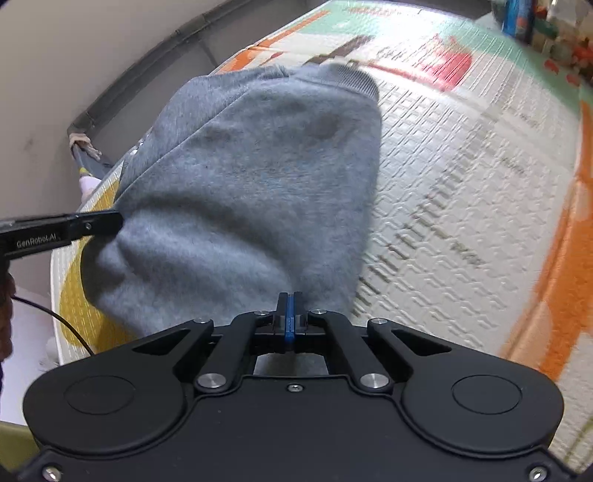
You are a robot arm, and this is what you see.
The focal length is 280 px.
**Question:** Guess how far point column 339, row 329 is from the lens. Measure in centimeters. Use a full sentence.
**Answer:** Along the camera's viewing axis, point column 339, row 329 is 8.7 centimeters out.

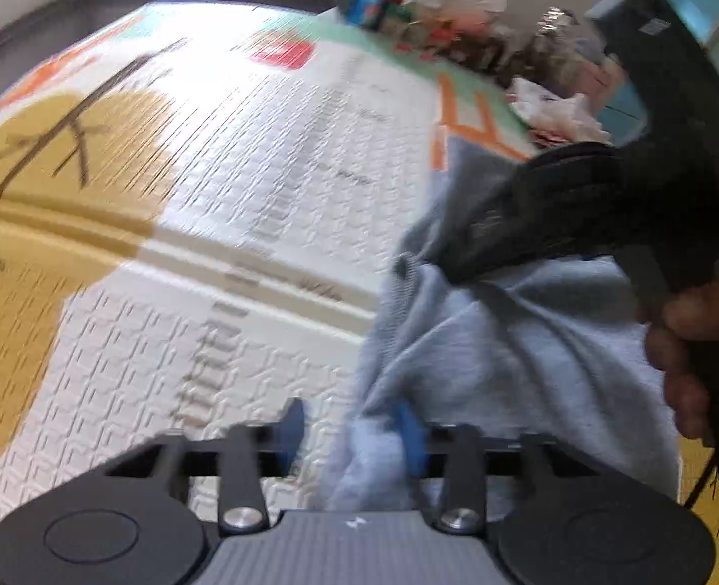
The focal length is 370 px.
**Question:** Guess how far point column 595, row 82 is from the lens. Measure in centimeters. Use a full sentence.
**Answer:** Along the camera's viewing axis, point column 595, row 82 is 63.6 centimeters out.

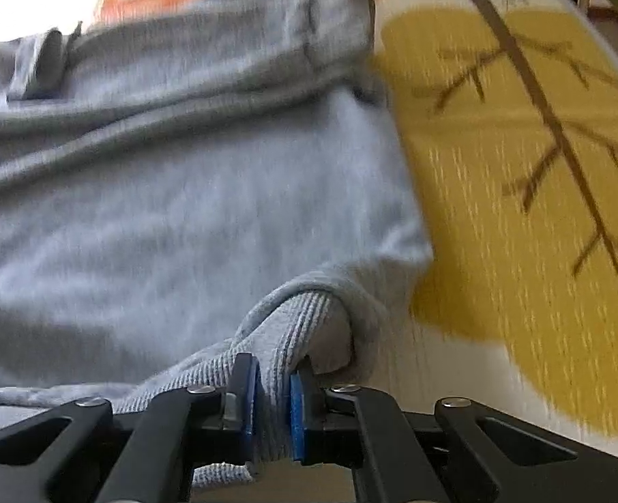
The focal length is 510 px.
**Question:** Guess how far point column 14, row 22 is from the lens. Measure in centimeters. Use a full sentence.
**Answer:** Along the camera's viewing axis, point column 14, row 22 is 66.7 centimeters out.

